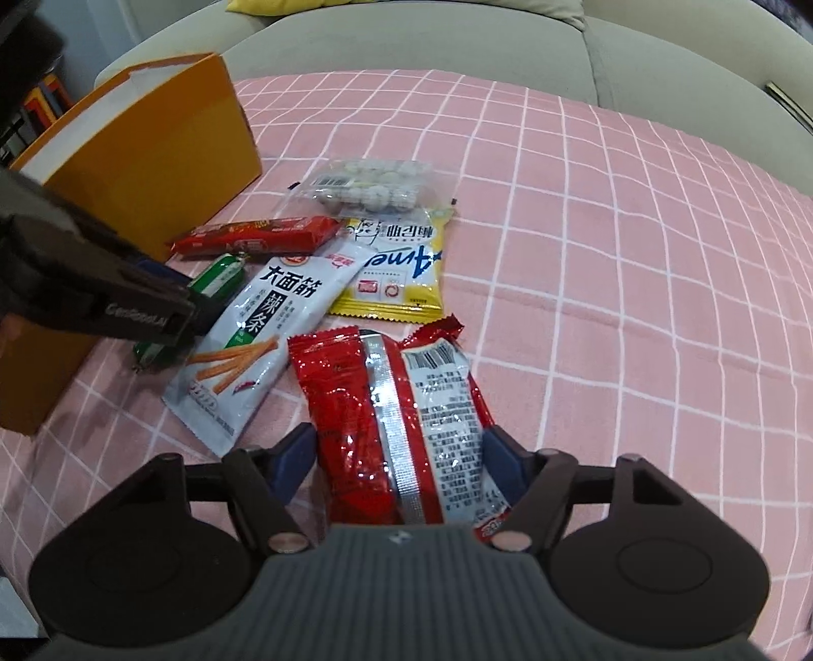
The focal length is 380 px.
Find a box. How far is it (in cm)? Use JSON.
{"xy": [153, 152], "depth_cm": 18.2}
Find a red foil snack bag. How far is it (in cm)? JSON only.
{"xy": [399, 414], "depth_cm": 13.2}
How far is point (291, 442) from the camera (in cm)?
11.1
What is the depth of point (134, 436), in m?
0.175
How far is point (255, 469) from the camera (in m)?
0.082
